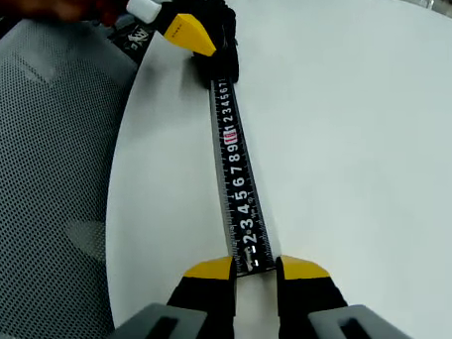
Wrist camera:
[request] will need to grip the tape measure at (245, 225), how wide is it
In millimetres, please.
[reply] About 26 mm.
[request] How far into the scene is the tape measure at (245, 225), counting from the camera? In millimetres, please.
[reply] 128 mm, roughly.
